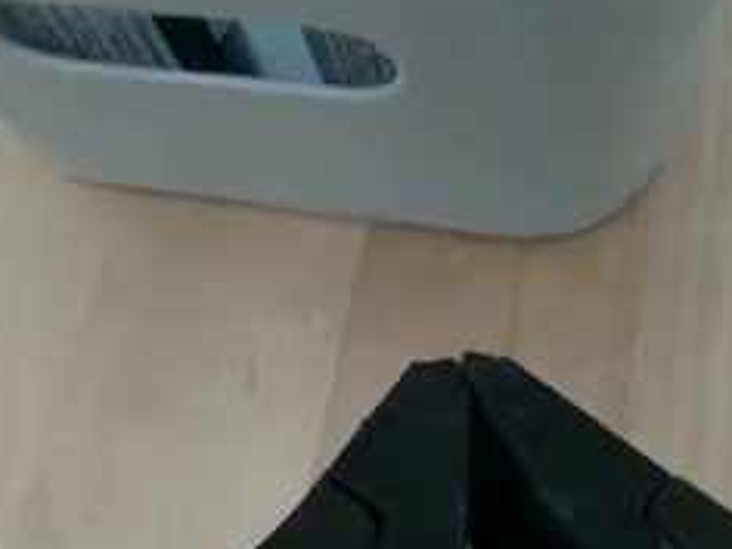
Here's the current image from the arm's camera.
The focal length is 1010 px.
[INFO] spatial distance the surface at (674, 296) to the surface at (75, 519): 10.4cm
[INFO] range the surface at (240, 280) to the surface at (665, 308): 7.2cm
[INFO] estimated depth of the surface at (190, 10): 11.3cm
